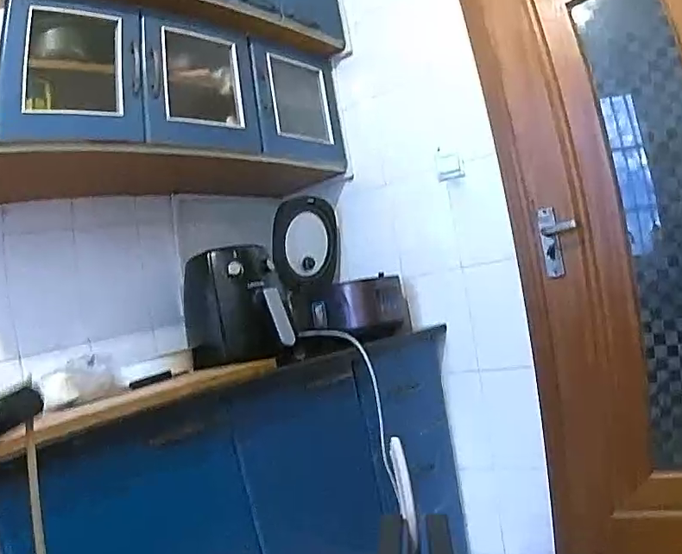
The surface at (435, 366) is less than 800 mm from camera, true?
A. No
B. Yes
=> A.
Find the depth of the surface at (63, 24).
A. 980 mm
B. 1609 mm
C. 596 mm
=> A.
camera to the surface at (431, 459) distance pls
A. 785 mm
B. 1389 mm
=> B.
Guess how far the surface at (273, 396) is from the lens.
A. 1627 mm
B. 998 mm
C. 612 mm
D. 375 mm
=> B.
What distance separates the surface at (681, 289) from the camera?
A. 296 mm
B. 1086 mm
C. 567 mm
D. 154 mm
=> B.
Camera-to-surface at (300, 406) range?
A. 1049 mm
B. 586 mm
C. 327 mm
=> A.
